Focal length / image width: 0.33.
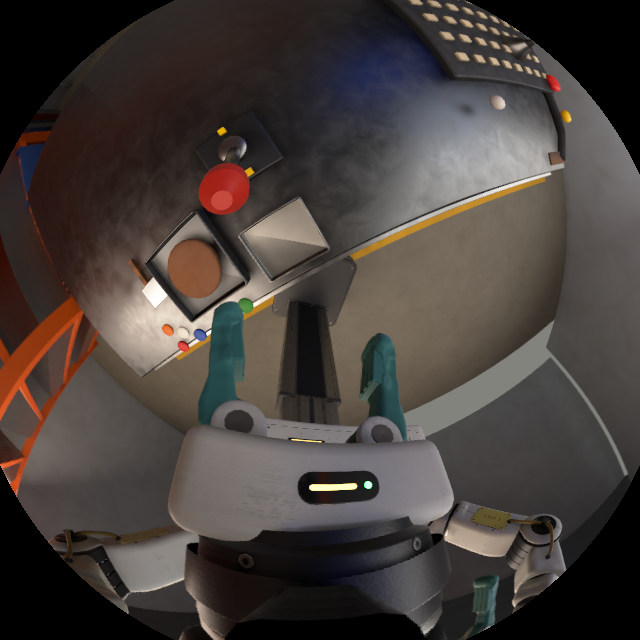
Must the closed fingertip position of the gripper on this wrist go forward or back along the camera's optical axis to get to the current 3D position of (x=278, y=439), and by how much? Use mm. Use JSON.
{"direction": "back", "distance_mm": 78}

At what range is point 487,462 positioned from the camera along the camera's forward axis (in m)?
2.123

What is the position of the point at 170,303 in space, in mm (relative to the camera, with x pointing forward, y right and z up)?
(512, -438, 48)

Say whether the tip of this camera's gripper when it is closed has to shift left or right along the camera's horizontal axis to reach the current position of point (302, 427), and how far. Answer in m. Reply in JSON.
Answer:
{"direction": "left", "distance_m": 0.022}

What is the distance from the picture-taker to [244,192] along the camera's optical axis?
0.598ft

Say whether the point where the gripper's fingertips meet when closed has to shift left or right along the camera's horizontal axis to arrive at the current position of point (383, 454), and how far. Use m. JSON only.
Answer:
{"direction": "right", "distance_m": 0.024}

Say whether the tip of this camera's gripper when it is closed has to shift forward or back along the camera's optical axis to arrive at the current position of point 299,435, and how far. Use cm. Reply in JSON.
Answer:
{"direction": "forward", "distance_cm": 18.8}

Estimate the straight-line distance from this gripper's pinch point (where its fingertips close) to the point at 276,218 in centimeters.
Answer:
38.4

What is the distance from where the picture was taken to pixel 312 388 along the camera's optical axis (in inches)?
28.58

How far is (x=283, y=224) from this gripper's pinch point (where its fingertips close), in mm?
381

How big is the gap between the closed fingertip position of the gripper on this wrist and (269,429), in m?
0.258

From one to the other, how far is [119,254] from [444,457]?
14.319 ft

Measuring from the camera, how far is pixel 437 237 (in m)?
1.271

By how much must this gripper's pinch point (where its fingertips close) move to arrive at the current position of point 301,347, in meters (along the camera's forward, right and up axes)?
(0.774, -0.071, -0.110)

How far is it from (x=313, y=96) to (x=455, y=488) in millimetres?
4284

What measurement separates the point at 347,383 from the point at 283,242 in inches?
71.20

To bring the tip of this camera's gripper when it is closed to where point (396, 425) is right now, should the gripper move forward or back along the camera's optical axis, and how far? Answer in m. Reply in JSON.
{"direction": "back", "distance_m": 0.048}

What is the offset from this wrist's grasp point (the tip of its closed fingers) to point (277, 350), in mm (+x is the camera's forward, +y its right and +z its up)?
(1614, -348, -248)

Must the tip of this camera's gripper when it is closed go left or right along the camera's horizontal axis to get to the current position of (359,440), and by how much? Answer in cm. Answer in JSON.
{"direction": "right", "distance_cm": 2.2}

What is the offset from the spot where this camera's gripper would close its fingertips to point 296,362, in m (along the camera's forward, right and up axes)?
(0.688, -0.084, -0.158)
